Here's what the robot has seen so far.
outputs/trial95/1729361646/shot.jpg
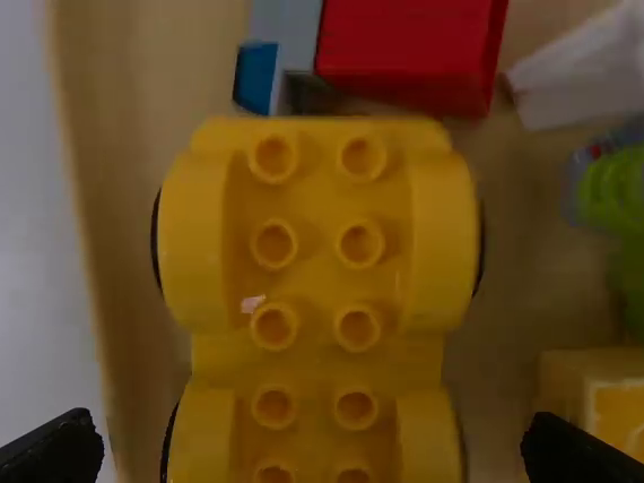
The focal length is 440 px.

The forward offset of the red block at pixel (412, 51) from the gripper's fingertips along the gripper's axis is 1.4 cm.
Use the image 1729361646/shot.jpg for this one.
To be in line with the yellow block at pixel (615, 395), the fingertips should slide 6.2 cm right.
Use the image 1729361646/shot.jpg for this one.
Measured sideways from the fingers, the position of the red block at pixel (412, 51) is 1.7 cm right.
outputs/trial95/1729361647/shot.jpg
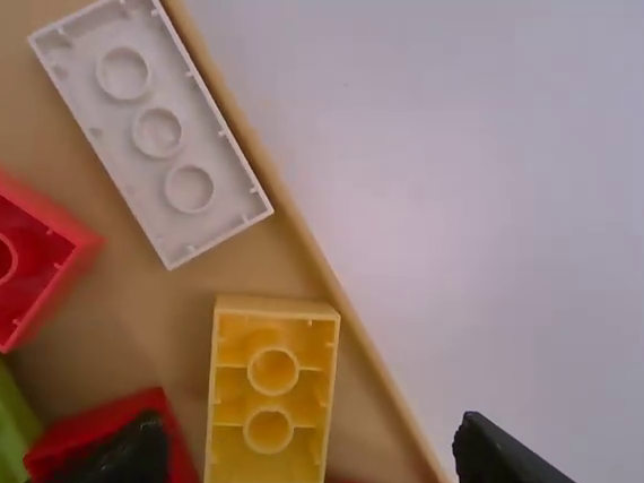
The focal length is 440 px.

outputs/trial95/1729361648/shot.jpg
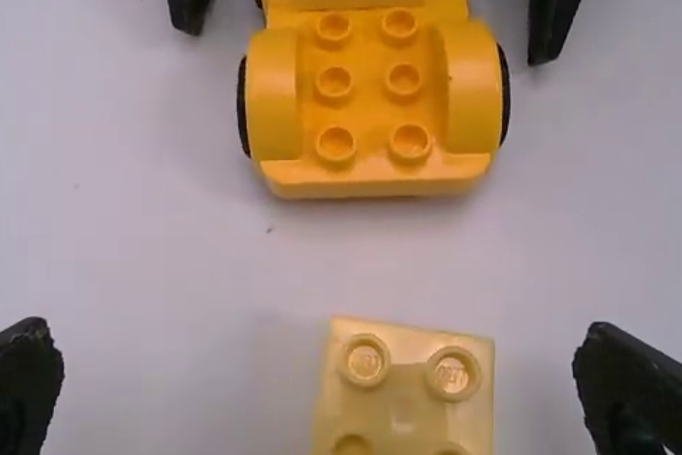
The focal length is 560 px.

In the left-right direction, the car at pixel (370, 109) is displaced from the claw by 1.3 cm right.
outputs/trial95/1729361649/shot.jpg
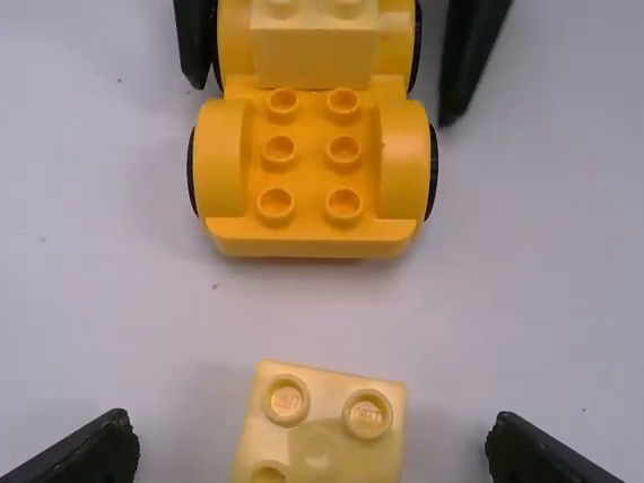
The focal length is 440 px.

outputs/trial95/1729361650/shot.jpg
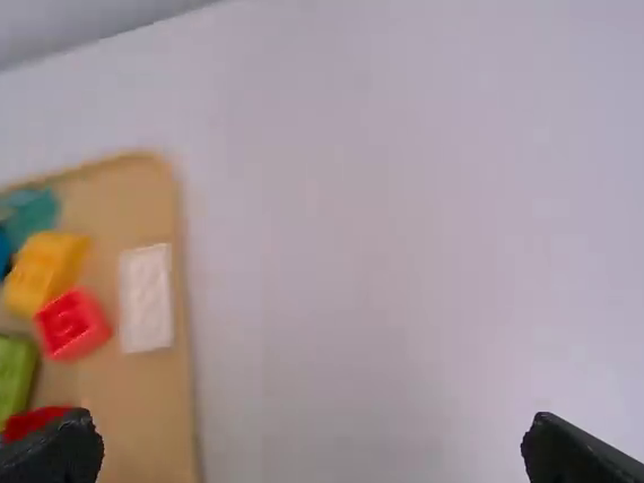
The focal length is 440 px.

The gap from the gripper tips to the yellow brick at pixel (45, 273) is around 24.6 cm.
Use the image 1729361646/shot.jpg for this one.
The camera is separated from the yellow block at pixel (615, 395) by 8.9 cm.
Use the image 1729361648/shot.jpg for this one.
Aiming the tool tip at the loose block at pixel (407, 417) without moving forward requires 1.7 cm right and 1.5 cm down.
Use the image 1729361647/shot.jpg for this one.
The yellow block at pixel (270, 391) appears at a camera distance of 11.0 cm.
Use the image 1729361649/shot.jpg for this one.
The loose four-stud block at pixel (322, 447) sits 0.9 cm from the gripper's fingertips.
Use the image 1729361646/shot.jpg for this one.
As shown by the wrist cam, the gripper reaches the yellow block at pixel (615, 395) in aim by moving up.
